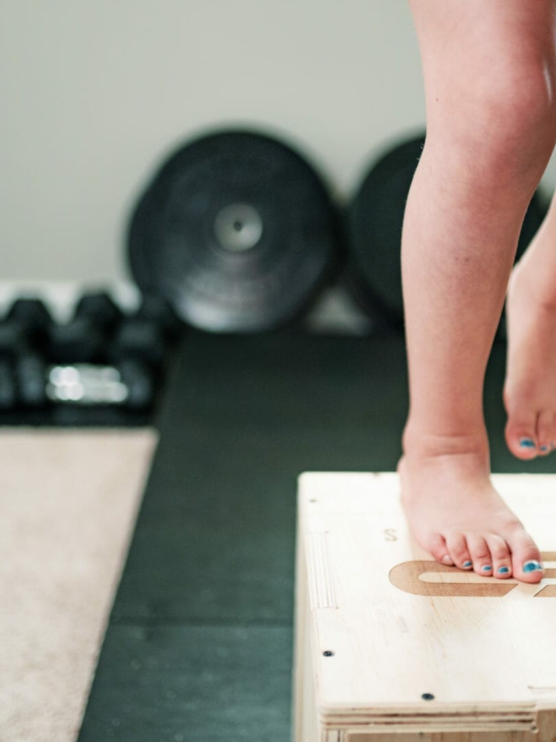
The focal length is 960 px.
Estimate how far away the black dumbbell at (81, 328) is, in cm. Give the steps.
Endpoints: (52, 326), (117, 326)
Physical span ≈ 13.6 cm
Span in pixels = 117 − 52 = 65 px
Depth = focal length × physical span ÷ span in pixels = 960 × 13.6 ÷ 65 = 200.9 cm
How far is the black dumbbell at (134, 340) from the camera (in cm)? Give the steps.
Endpoints: (109, 349), (167, 349)
Physical span ≈ 12.3 cm
Span in pixels = 167 − 109 = 58 px
Depth = focal length × physical span ÷ span in pixels = 960 × 12.3 ÷ 58 = 203.6 cm
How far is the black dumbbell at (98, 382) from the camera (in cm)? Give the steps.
Endpoints: (44, 385), (154, 385)
Physical span ≈ 22.6 cm
Span in pixels = 154 − 44 = 110 px
Depth = focal length × physical span ÷ span in pixels = 960 × 22.6 ÷ 110 = 197.2 cm
